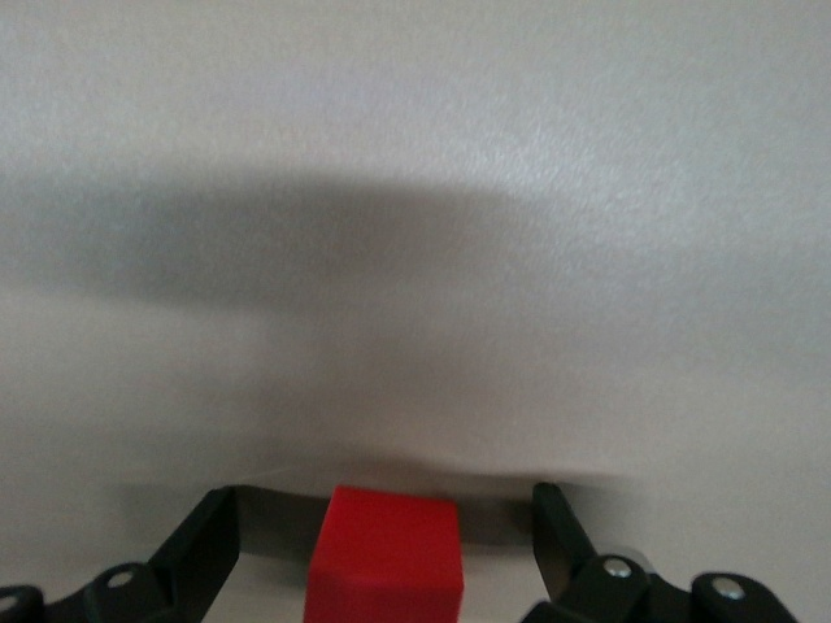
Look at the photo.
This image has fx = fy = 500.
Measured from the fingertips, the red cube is 0.05 m away.
